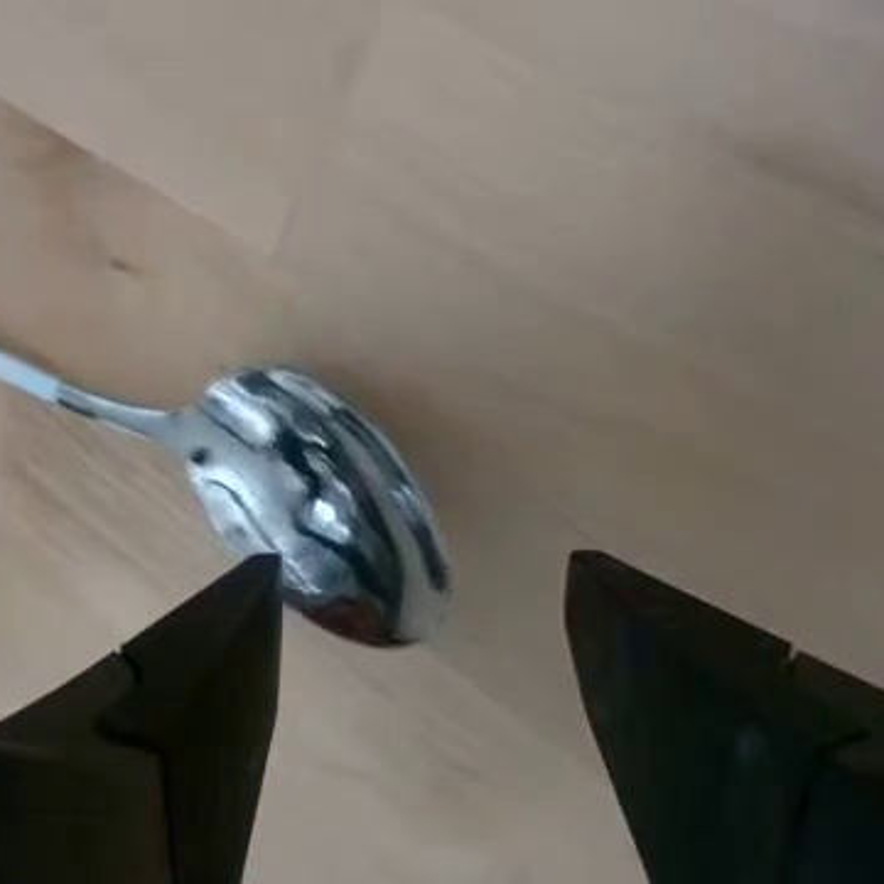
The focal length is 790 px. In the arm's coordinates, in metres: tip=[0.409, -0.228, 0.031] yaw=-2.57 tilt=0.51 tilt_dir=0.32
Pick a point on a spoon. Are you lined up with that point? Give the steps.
Spoon: pixel (310, 494)
Where the gripper would land: (494, 516)
Error right in the image ≈ -0.024 m
Error up in the image ≈ 0.006 m
Image right, in the arm's axes = (cos(yaw), sin(yaw)) = (cos(-2.57), sin(-2.57)) = (-0.841, -0.541)
Image up, in the arm's axes = (-sin(yaw), cos(yaw)) = (0.541, -0.841)
Move = error right · image right + error up · image up = -0.024 · (-0.841, -0.541) + 0.006 · (0.541, -0.841) = (0.023, 0.008) m
Target = tip + move = (0.409, -0.228) + (0.023, 0.008) = (0.432, -0.220) m
Distance to move = √(0.023² + 0.008²) = 0.024 m
Lined up (within 0.02 m)? 0.024 ≥ 0.02, so no
